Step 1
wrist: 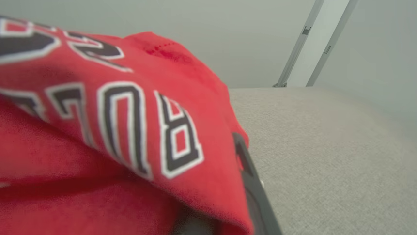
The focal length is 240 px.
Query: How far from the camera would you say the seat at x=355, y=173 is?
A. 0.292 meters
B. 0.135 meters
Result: A.
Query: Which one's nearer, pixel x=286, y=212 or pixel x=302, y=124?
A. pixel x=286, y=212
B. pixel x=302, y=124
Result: A.
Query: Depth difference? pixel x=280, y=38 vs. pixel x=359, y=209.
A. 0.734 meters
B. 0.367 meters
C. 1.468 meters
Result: A.
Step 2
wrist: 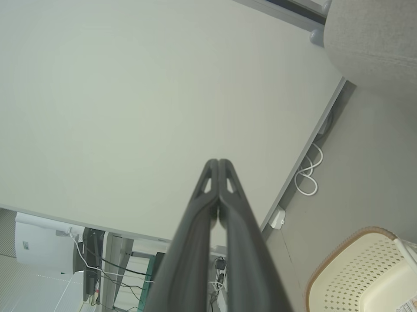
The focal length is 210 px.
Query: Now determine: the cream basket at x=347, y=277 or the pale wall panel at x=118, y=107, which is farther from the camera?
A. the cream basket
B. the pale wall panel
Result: B.
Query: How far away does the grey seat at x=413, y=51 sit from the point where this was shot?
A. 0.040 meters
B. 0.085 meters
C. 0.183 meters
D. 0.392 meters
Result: C.
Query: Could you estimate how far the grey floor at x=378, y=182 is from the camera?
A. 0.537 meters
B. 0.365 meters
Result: A.
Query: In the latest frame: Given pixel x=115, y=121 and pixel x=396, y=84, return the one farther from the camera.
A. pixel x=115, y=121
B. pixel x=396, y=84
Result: A.
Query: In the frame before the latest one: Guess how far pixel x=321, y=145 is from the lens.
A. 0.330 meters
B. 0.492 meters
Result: A.
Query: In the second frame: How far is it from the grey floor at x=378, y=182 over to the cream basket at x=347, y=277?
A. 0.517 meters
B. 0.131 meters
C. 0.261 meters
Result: C.
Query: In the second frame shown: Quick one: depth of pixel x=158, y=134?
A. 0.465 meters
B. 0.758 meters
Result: B.
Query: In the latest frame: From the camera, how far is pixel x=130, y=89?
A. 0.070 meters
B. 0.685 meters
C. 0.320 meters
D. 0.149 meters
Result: B.
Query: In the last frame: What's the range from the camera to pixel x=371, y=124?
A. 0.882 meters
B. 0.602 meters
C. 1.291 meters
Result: B.
